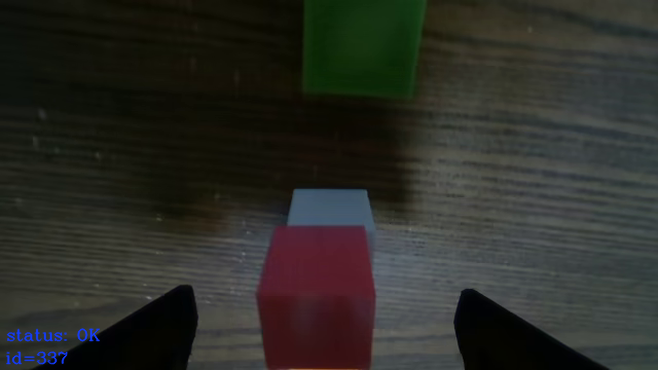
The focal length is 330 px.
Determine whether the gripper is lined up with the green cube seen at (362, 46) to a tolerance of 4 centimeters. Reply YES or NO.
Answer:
NO
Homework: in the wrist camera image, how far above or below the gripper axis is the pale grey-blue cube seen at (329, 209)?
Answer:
up: 2 centimeters
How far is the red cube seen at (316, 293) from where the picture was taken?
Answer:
7 centimeters
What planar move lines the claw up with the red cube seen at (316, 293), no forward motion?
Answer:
left: 0 centimeters, up: 2 centimeters
